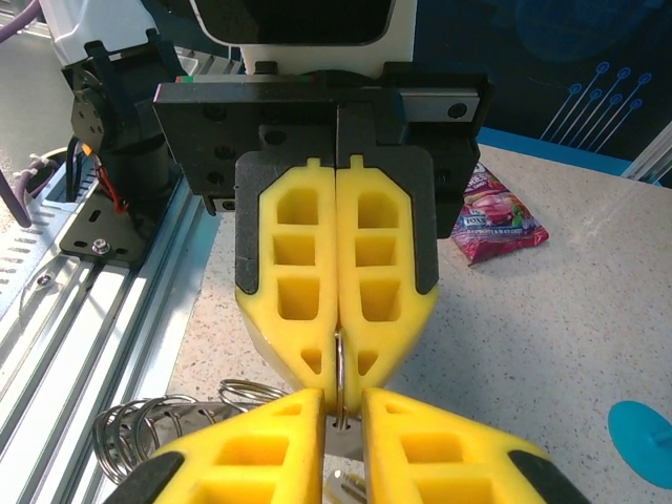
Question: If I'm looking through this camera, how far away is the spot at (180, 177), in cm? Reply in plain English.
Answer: The depth is 43.5 cm.

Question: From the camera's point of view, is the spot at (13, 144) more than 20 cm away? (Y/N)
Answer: Y

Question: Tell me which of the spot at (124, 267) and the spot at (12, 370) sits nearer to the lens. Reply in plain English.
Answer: The spot at (12, 370) is nearer the lens.

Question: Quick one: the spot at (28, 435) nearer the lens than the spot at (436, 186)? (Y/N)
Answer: N

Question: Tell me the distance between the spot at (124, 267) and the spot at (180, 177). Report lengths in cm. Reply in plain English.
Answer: About 11.9 cm, straight-line.

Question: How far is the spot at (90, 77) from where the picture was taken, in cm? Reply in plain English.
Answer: About 29.5 cm.

